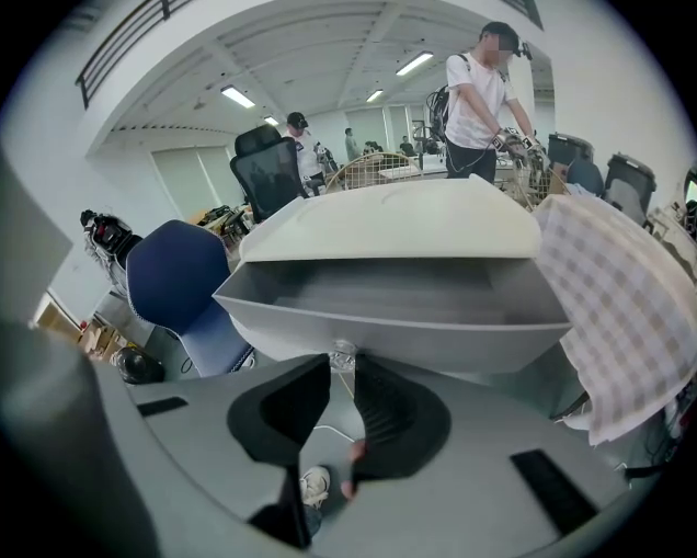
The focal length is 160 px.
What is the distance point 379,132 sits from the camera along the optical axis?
466.3 cm

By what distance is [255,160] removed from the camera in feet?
3.166

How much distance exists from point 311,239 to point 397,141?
23.608ft

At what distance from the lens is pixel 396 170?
1.562m

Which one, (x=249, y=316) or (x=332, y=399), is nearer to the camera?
(x=249, y=316)

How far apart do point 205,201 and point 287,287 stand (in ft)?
15.989

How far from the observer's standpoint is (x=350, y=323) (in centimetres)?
9.3

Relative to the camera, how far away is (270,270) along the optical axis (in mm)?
160

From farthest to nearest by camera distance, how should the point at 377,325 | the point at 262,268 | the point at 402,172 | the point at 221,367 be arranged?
the point at 402,172 > the point at 221,367 > the point at 262,268 > the point at 377,325

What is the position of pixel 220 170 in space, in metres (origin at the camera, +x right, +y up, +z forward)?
(-3.837, 3.269, 3.689)

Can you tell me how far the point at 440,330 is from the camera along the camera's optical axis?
0.246 feet

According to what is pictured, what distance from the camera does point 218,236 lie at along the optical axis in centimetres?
59.2

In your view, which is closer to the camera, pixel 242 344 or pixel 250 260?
pixel 250 260

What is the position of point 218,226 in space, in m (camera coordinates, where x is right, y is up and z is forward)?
(-2.331, 0.944, 2.444)

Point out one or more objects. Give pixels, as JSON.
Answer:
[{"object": "drawer", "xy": [402, 305]}, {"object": "small clear knob", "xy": [342, 351]}, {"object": "standing person", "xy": [479, 97]}]

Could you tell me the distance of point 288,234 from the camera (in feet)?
0.478

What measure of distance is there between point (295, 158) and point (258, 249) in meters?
1.266

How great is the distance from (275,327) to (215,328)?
23.35 inches
